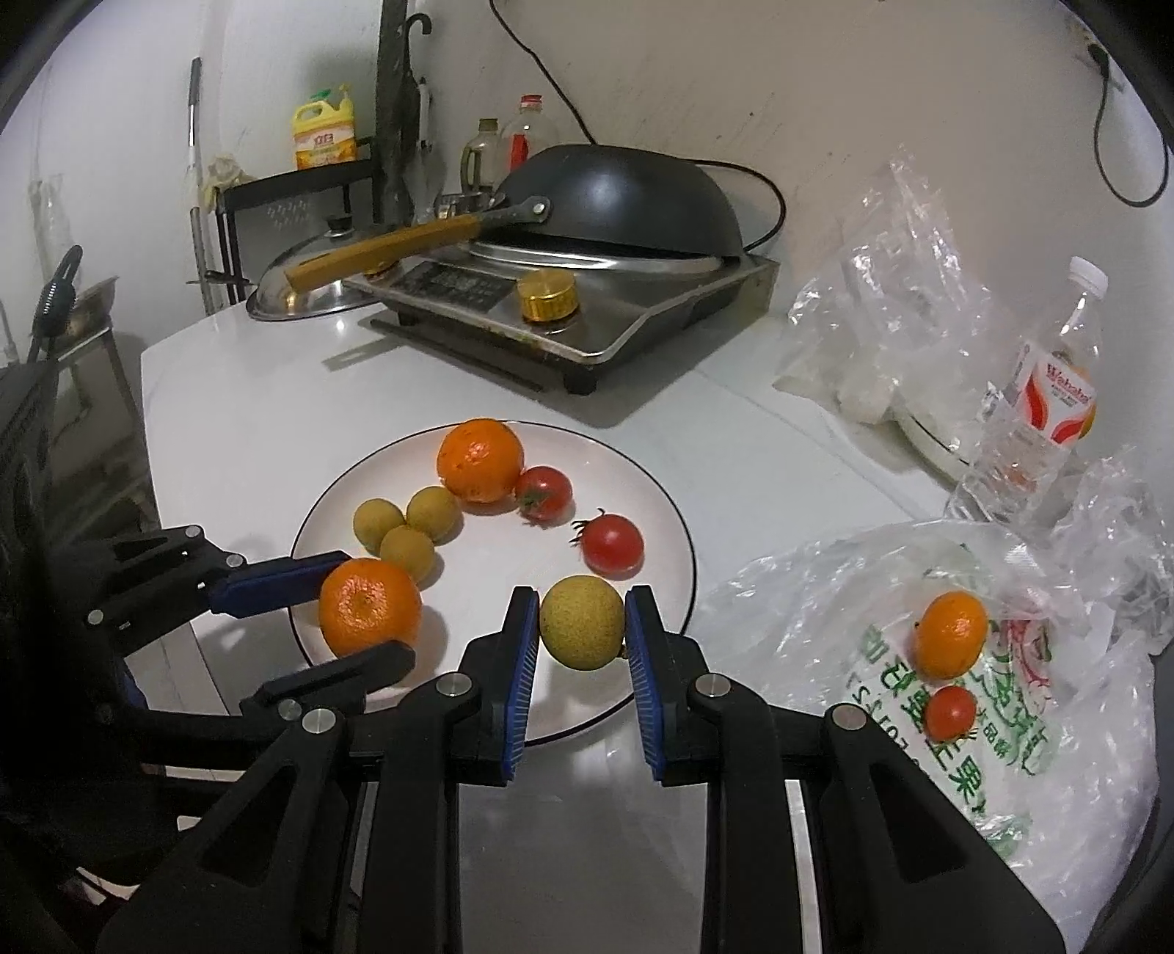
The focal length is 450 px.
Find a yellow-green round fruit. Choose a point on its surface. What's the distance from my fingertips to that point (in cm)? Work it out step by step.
Where the fingertips would meet: pixel (584, 605), depth ≈ 12.9 cm
Yellow-green round fruit: pixel (580, 614), depth ≈ 11.2 cm
Ahead = object depth − fingertip depth = 11.2 − 12.9 = -1.7 cm
Right of the fingertips ≈ -0.1 cm
Down from the fingertips ≈ -0.2 cm
Straight-line distance = √(ahead² + right² + down²) = √((-1.7)² + (-0.1)² + (-0.2)²) = 1.7 cm
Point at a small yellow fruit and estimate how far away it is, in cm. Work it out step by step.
Pixel: (434, 511)
Opposite edges: (412, 497), (455, 524)
Apparent size = √((455 − 412)² + (524 − 497)²) = 51 px
Real size ≈ 2.4 cm
Depth = focal length × real size / apparent size = 450 × 2.4 / 51 = 21.2 cm
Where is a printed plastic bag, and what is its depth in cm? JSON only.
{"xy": [800, 617], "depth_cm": 14.8}
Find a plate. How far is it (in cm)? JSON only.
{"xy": [499, 551], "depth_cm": 21.3}
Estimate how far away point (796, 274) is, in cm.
52.6
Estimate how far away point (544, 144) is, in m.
0.545
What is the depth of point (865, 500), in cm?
27.5
